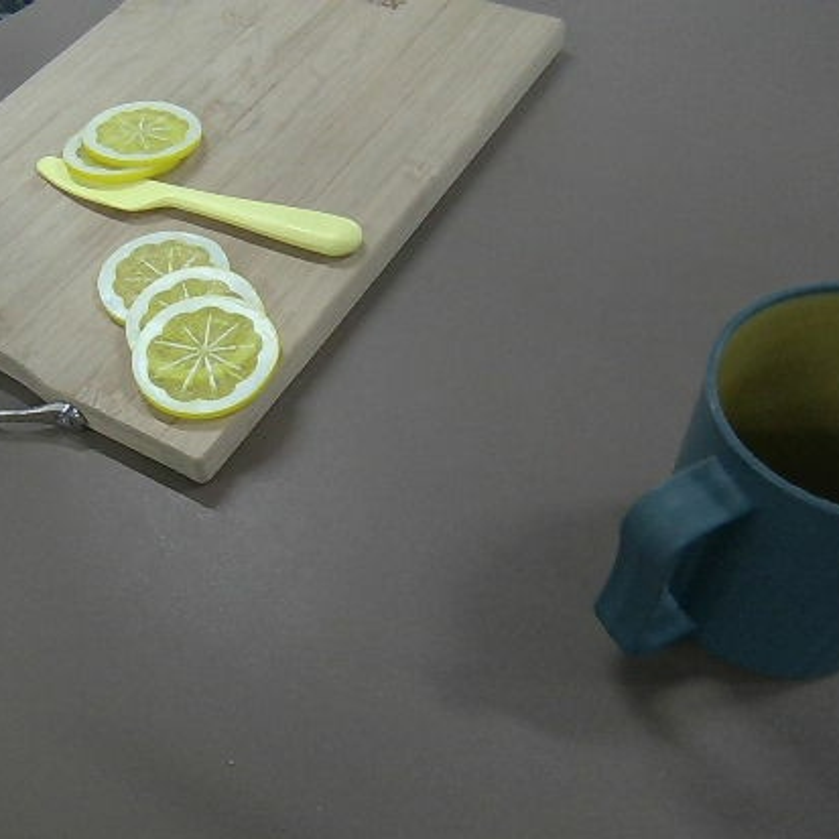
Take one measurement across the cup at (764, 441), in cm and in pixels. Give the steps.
Actual size ≈ 11.4 cm
Edges: (764, 301), (764, 673)
Apparent size = 673 - 301 = 372 px
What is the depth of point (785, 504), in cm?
23.3
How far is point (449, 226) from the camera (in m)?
0.434
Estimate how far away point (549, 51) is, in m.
0.488
